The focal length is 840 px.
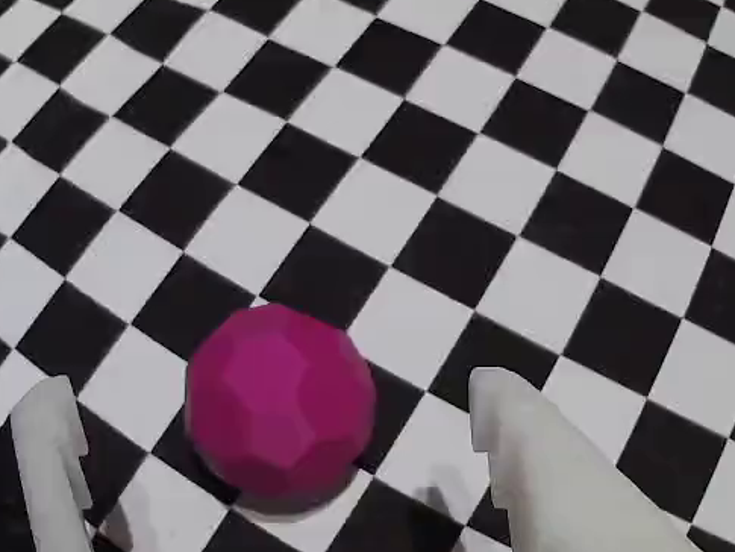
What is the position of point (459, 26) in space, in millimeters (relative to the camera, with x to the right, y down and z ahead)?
(23, -64, 205)

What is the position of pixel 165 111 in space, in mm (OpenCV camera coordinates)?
(-49, -40, 195)

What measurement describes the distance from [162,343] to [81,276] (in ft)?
0.085

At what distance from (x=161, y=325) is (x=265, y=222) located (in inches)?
1.27

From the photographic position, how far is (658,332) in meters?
0.166

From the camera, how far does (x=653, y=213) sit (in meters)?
0.179

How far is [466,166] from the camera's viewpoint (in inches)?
7.31

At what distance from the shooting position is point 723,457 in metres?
0.152

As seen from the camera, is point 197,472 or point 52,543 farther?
point 197,472

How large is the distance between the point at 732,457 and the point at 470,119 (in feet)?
0.321

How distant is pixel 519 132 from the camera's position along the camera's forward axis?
189mm

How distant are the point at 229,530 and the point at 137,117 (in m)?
0.102

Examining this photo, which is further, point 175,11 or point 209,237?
point 175,11

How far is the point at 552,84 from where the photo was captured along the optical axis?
19.6 cm

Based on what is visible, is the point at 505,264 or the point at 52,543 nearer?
the point at 52,543

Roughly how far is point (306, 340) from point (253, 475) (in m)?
0.024

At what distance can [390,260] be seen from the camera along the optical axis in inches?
6.91

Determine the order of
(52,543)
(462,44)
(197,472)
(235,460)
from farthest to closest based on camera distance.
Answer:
(462,44) > (197,472) > (235,460) > (52,543)

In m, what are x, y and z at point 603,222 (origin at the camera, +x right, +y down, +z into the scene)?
(0.052, -0.012, 0.178)

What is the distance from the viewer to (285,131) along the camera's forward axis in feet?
0.627

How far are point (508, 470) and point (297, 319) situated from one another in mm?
55

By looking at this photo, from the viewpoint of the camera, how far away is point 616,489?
0.270 ft

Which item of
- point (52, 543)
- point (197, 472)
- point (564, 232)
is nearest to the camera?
point (52, 543)
